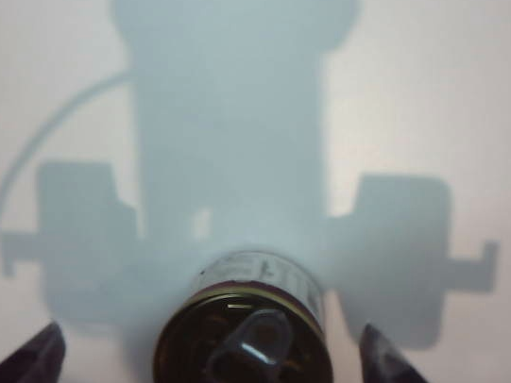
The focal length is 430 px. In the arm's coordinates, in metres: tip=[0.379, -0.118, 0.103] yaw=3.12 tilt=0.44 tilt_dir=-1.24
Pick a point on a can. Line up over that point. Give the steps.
Can: pixel (269, 322)
Going straight down, the gripper lands at: (233, 294)
Error right in the image ≈ 0.011 m
Error up in the image ≈ -0.007 m
Image right, in the arm's axes = (cos(yaw), sin(yaw)) = (cos(3.12), sin(3.12)) = (-1.000, 0.022)
Image up, in the arm's axes = (-sin(yaw), cos(yaw)) = (-0.022, -1.000)
Move = error right × image right + error up × image up = 0.011 × (-1.000, 0.022) + (-0.007) × (-0.022, -1.000) = (-0.011, 0.007) m
Goal = tip + move = (0.379, -0.118) + (-0.011, 0.007) = (0.368, -0.111) m
Length of the move = √((-0.011)² + 0.007²) = 0.013 m
Lined up already (within 0.02 m)? 0.013 < 0.02, so yes
